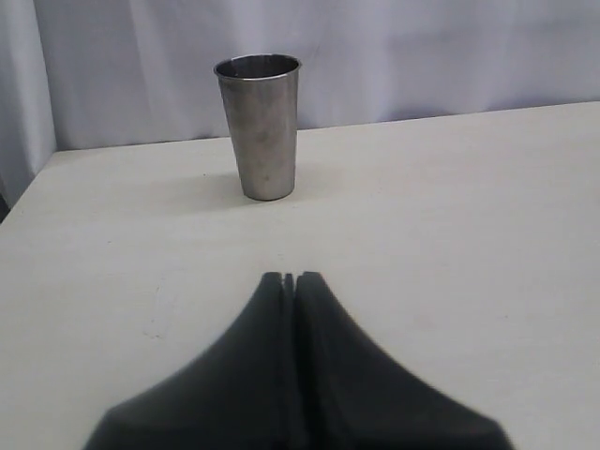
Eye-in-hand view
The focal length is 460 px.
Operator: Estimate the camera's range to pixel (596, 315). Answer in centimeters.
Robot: Depth: 34.9 centimeters.
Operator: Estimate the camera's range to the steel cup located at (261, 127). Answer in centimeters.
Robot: Depth: 46.1 centimeters.
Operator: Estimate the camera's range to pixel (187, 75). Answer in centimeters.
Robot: Depth: 62.4 centimeters.
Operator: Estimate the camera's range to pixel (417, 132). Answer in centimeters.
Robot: Depth: 64.3 centimeters.
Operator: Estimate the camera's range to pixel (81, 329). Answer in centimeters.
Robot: Depth: 36.9 centimeters.
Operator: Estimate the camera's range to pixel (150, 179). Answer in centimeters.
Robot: Depth: 57.6 centimeters.
